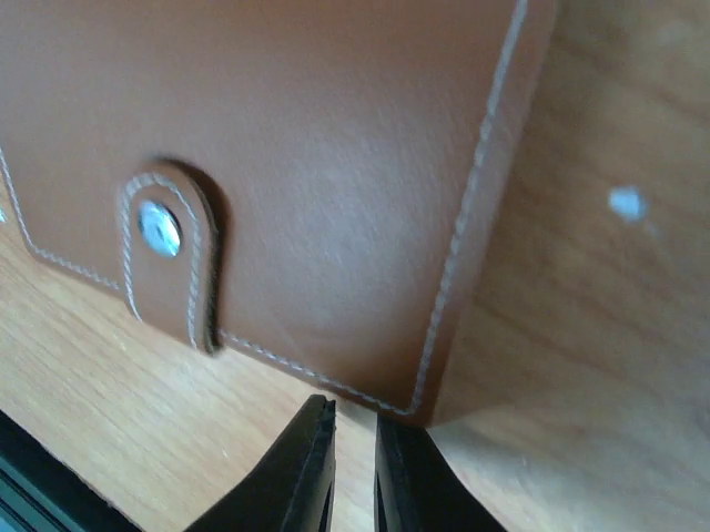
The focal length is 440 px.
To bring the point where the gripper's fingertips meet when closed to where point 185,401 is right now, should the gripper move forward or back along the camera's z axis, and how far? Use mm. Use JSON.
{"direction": "forward", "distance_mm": 30}

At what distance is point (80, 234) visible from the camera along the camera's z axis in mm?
92

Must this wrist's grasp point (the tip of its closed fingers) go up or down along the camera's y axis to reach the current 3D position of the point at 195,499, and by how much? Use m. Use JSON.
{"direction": "down", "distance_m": 0.047}

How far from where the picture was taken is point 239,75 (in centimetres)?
6.3

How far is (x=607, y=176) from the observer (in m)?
0.063

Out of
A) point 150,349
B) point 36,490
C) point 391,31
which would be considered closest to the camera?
point 391,31

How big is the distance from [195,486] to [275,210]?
0.384 feet

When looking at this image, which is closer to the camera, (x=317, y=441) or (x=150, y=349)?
(x=317, y=441)

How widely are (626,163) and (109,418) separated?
0.542 feet

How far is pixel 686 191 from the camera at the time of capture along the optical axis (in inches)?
2.37

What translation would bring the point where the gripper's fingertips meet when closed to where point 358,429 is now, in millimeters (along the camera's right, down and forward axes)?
(0, 6, 6)

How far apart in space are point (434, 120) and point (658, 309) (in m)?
0.047

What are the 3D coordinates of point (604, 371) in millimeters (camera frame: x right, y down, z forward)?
(43, 19, 74)

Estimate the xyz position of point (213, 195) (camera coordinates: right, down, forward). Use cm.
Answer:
(-2.3, -1.1, 7.1)

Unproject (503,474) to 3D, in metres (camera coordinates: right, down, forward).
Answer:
(0.031, 0.044, 0.090)

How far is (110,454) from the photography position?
15.8 centimetres

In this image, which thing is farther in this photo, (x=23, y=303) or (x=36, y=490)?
(x=36, y=490)

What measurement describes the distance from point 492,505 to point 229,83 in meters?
0.098

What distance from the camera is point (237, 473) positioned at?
12.9 centimetres

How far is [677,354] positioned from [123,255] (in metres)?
0.099

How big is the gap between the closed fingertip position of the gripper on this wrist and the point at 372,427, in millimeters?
7

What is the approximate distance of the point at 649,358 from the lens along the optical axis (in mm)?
70

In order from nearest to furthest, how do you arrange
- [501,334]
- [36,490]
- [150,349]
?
[501,334] → [150,349] → [36,490]

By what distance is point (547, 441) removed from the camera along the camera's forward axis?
0.083 meters

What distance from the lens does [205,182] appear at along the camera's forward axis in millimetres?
71

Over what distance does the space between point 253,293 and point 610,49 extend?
0.065m
